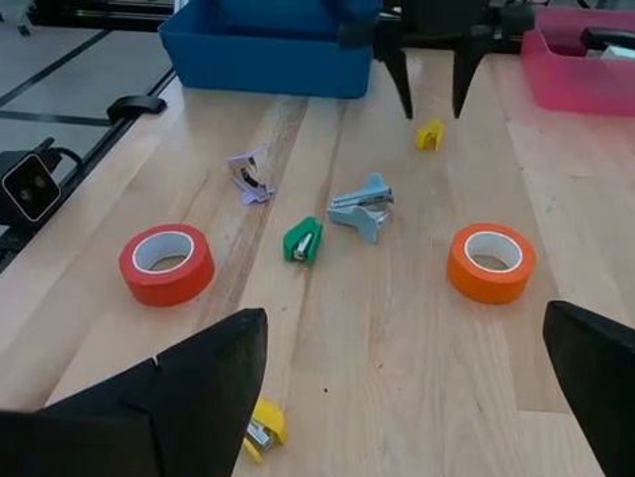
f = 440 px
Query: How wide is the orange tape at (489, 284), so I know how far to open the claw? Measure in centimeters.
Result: Around 6.2 cm across.
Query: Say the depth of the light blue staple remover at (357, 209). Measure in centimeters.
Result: 35.0 cm, roughly.
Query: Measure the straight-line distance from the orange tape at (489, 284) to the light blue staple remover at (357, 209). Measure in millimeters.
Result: Around 118 mm.
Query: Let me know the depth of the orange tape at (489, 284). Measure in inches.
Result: Depth: 12.0 in.
